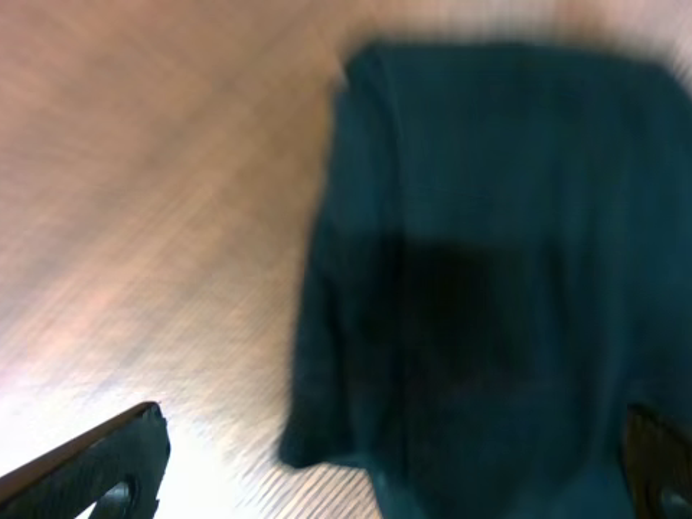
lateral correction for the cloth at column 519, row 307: right
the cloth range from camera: 17.4 centimetres
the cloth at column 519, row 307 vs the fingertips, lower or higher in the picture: higher
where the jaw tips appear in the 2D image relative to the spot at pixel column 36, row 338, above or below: below
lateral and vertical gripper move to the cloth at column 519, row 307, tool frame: right 4.6 centimetres, down 2.0 centimetres
